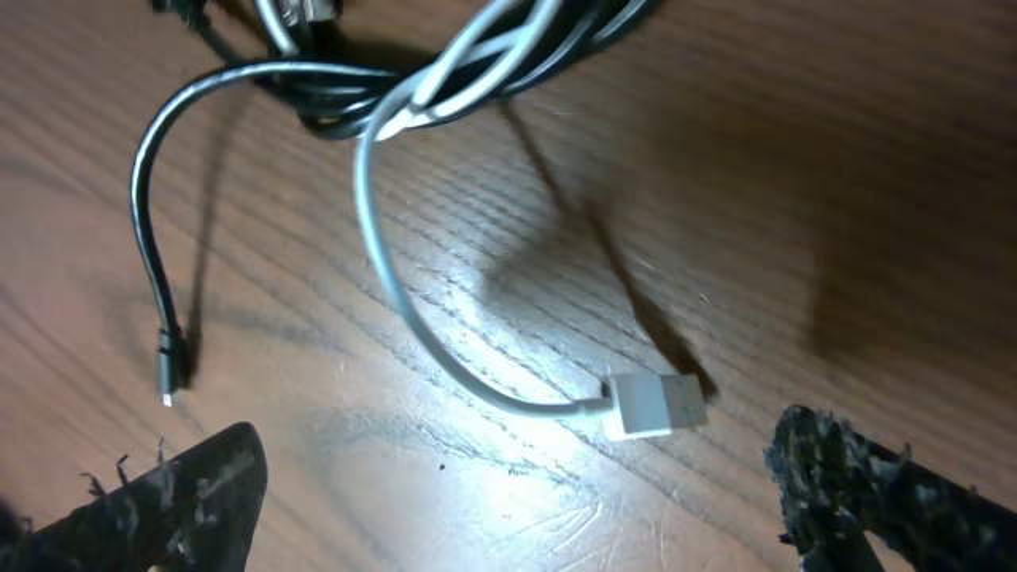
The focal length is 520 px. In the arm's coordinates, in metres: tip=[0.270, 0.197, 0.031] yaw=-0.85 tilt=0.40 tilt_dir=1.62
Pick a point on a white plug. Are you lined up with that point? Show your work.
White plug: pixel (658, 402)
Going straight down, the gripper lands at: (556, 388)
Offset right in the image ~ 0.026 m
Offset up in the image ~ 0.004 m
Image right, in the arm's axes = (cos(yaw), sin(yaw)) = (cos(-0.85), sin(-0.85)) = (0.660, -0.751)
Image up, in the arm's axes = (-sin(yaw), cos(yaw)) = (0.751, 0.660)
Move = offset right * image right + offset up * image up = 0.026 * (0.660, -0.751) + 0.004 * (0.751, 0.660) = (0.020, -0.017) m
New position = tip + move = (0.270, 0.197) + (0.020, -0.017) = (0.290, 0.180) m
Length of the move = sqrt(0.020**2 + (-0.017)**2) = 0.026 m
Lined up (within 0.02 m)? 0.026 >= 0.02, so no
